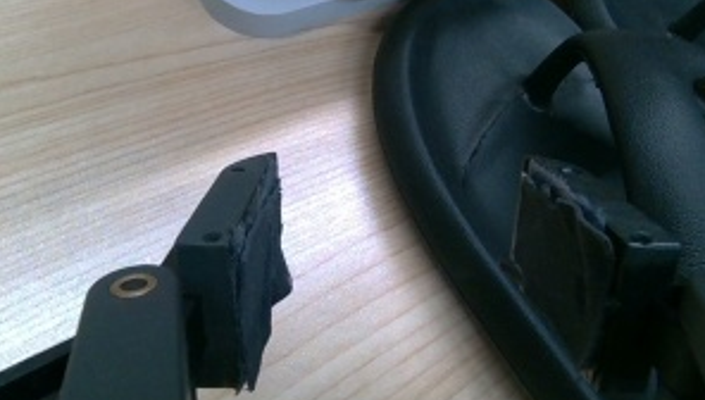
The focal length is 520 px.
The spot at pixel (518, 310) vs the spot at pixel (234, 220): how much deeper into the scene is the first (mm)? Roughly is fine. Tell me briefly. Close to 68 mm.
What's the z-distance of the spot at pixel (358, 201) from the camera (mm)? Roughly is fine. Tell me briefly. I'd say 173 mm.
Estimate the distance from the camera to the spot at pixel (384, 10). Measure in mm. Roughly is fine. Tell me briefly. The camera is 211 mm from the spot at pixel (384, 10).
